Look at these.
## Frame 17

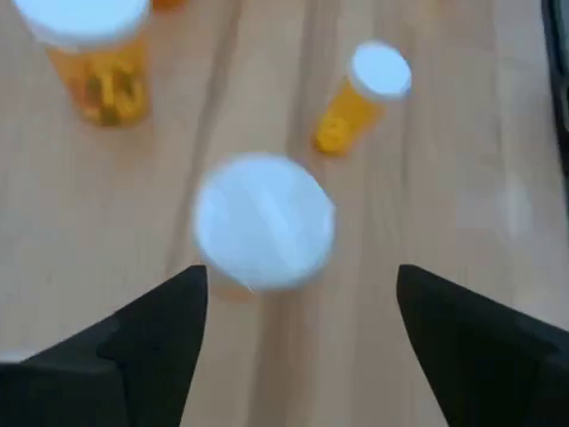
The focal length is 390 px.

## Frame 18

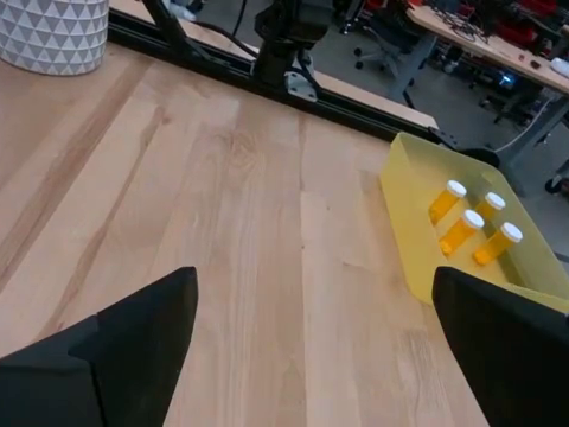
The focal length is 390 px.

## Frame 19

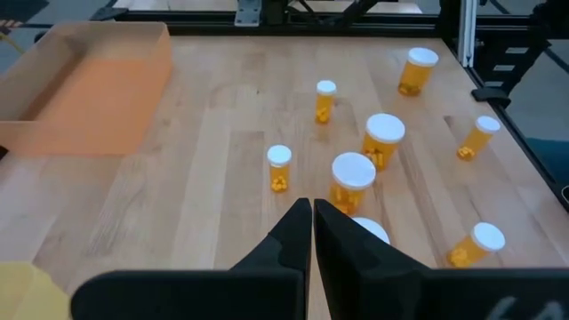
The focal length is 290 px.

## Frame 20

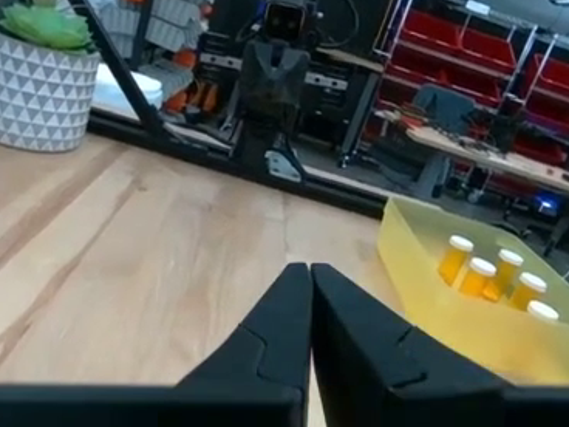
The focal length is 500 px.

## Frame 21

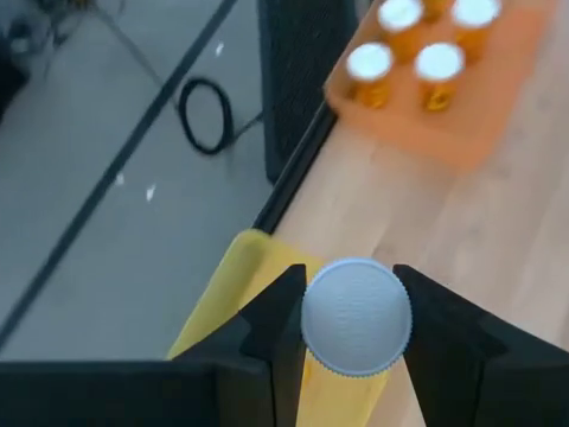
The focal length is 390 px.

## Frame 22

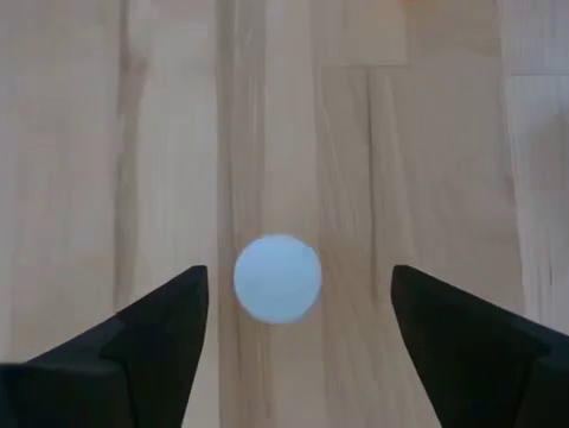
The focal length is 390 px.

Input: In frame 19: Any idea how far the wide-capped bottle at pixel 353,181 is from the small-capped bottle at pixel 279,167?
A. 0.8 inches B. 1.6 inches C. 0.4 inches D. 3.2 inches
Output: D. 3.2 inches
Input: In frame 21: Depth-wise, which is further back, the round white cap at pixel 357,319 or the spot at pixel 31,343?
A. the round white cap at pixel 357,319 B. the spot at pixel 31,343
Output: B. the spot at pixel 31,343
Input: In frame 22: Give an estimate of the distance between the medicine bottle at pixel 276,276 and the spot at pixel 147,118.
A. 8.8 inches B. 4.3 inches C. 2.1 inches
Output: B. 4.3 inches
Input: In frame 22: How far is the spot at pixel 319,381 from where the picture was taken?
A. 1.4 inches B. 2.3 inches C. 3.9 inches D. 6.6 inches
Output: D. 6.6 inches
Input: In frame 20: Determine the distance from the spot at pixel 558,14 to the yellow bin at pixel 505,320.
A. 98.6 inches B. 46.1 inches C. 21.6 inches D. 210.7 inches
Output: D. 210.7 inches
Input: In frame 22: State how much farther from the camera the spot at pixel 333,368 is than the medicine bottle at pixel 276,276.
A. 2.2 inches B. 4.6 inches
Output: A. 2.2 inches
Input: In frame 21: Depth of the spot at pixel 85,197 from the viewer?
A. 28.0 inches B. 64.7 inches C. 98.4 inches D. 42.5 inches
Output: B. 64.7 inches
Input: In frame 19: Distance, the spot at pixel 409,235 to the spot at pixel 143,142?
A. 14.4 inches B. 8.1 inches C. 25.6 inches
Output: A. 14.4 inches
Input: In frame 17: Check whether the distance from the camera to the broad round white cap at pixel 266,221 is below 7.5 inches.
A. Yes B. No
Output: A. Yes
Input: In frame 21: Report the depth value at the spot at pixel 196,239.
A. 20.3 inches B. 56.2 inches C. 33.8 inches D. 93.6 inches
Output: B. 56.2 inches
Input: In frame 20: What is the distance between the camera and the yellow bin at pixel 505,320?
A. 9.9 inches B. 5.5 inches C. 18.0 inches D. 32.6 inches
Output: C. 18.0 inches
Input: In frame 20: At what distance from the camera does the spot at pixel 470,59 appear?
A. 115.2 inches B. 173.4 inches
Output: B. 173.4 inches
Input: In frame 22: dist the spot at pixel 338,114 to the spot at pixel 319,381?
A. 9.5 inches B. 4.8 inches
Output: B. 4.8 inches
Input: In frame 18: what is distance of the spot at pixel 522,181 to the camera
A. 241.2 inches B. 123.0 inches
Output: B. 123.0 inches
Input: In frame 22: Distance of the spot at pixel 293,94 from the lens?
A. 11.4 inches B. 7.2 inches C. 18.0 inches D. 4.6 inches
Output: B. 7.2 inches
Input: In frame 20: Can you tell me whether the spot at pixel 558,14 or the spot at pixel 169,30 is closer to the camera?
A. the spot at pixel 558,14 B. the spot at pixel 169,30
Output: B. the spot at pixel 169,30
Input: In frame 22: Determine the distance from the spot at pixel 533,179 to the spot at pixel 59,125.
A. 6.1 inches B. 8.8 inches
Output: B. 8.8 inches
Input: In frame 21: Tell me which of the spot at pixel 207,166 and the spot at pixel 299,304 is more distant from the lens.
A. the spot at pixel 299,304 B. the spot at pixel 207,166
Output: B. the spot at pixel 207,166
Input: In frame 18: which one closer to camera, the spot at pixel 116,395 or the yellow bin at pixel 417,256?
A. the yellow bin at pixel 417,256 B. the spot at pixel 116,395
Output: B. the spot at pixel 116,395
